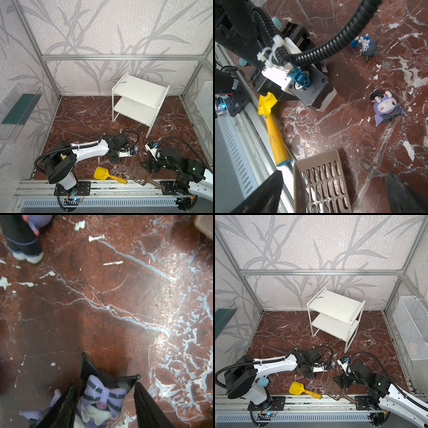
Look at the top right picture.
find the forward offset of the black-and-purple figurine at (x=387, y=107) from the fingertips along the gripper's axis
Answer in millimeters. 100 millimeters
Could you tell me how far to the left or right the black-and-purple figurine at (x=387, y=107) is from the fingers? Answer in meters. right: 0.085 meters
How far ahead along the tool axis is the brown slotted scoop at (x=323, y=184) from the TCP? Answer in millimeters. 67 millimeters
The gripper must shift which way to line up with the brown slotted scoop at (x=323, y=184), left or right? left
